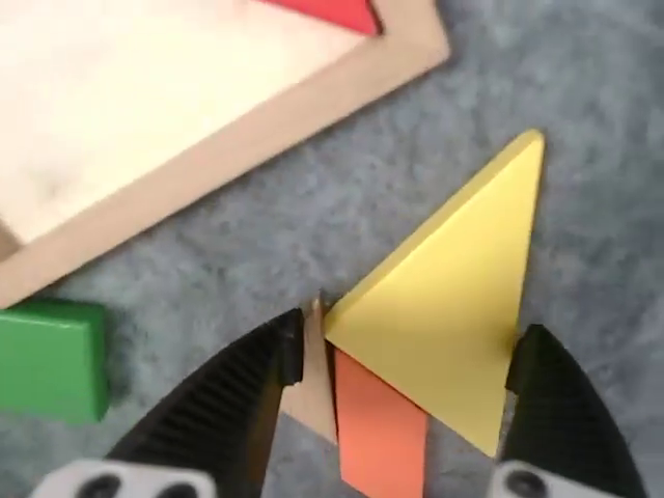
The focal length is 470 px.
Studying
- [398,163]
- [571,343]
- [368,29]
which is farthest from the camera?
[571,343]

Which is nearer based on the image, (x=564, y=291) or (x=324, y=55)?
(x=324, y=55)

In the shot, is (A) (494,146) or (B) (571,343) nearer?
(A) (494,146)

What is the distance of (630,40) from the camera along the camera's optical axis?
0.312 feet

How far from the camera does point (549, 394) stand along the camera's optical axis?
3.63 inches

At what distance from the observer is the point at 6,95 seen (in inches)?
3.93

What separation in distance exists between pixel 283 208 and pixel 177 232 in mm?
27

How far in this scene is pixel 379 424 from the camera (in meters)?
0.138

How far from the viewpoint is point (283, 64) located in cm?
9.6

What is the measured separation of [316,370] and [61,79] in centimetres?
9.2

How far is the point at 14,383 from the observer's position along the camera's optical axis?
4.88 inches

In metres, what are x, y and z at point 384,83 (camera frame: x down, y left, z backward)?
(-0.032, -0.008, -0.091)

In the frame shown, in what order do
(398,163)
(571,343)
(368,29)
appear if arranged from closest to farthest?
(368,29), (398,163), (571,343)

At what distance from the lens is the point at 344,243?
117mm

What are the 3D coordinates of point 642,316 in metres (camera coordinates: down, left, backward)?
(0.018, -0.079, -0.124)

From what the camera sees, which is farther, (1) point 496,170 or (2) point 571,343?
(2) point 571,343

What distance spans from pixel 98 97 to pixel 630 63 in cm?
11.1

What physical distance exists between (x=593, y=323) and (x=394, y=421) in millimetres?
61

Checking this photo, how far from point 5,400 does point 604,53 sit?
17.0 centimetres

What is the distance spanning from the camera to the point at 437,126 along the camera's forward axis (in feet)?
0.339

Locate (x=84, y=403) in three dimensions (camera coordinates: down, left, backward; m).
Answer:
(0.041, 0.070, -0.127)

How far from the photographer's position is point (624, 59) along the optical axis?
0.317ft
